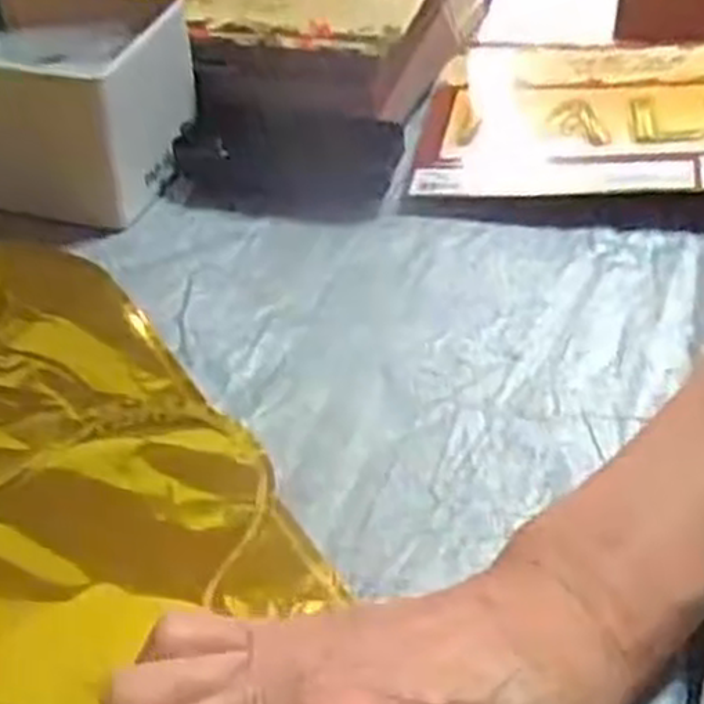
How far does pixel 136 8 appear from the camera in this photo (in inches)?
21.78

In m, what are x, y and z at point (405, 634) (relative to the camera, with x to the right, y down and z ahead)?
(0.014, 0.071, 0.270)

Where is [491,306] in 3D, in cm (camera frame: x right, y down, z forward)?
(5.9, -1.9, 46.2)

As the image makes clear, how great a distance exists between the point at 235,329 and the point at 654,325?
17.1 cm

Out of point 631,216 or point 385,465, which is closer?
point 385,465

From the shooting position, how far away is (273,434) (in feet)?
1.326

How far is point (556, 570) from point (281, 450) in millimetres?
136

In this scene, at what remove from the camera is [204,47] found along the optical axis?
1.816 feet

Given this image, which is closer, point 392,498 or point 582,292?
point 392,498

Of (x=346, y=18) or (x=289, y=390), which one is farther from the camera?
(x=346, y=18)

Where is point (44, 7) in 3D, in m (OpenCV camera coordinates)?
(-0.158, -0.177, 0.560)

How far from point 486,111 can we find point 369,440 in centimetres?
23.3

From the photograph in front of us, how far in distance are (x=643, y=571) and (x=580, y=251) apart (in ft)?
0.761

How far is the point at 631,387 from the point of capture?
1.370 ft

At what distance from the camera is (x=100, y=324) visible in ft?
1.530

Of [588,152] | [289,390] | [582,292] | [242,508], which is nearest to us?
[242,508]

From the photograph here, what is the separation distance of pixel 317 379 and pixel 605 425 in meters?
0.110

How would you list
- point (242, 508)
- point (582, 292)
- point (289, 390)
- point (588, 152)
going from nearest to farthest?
point (242, 508), point (289, 390), point (582, 292), point (588, 152)

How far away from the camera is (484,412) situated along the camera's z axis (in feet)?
1.344

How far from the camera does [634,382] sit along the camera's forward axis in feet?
1.375

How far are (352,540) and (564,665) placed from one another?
0.367 feet

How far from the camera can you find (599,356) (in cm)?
42.9

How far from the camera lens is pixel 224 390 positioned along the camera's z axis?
1.401 ft
